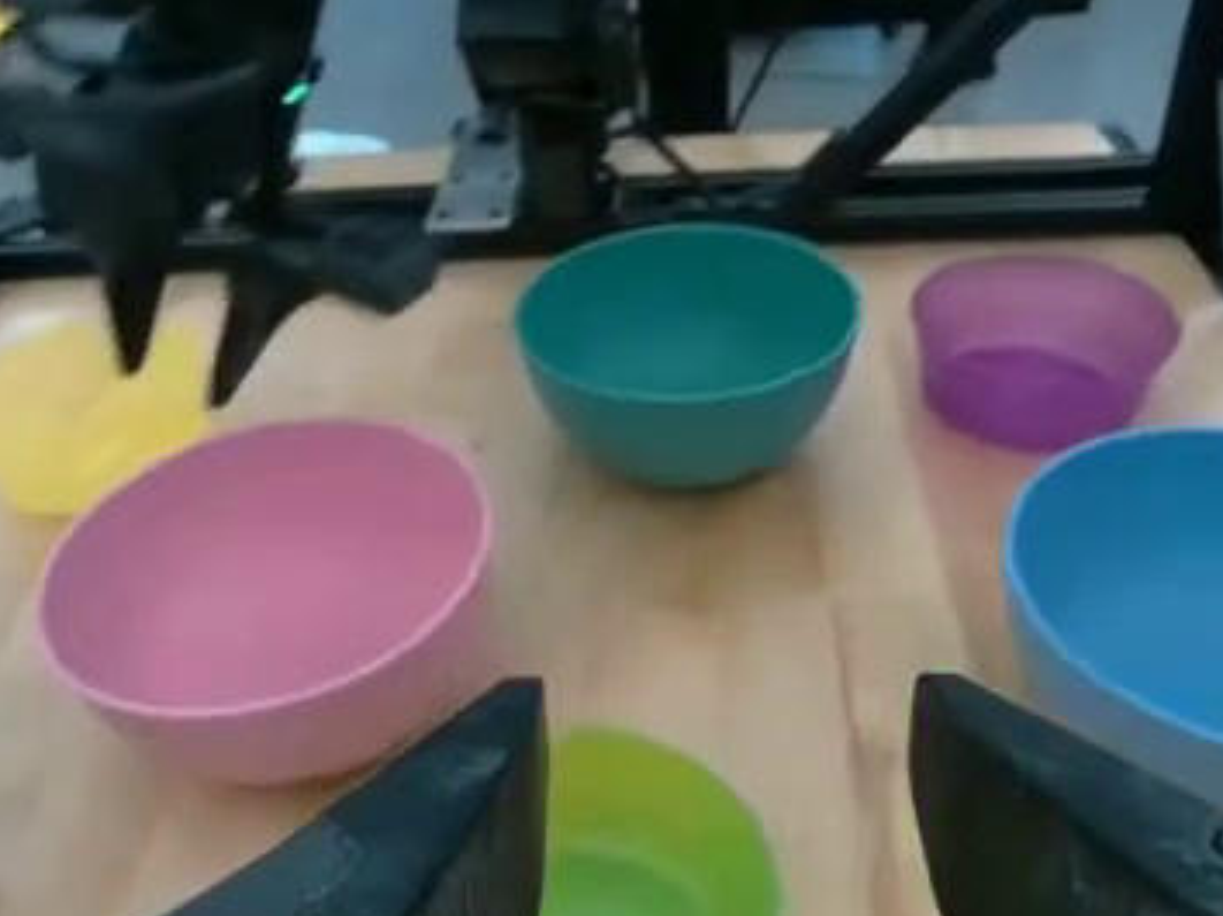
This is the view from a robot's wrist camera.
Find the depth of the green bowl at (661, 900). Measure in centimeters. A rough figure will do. ~33 centimeters
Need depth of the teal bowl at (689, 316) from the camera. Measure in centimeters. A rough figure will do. ~53 centimeters
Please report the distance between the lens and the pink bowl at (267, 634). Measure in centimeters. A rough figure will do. ~41 centimeters
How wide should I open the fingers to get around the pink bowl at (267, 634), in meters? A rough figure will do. ~0.14 meters
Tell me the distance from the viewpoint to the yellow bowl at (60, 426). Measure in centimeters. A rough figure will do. ~55 centimeters
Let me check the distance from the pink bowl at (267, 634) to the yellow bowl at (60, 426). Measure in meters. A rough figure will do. ~0.22 meters
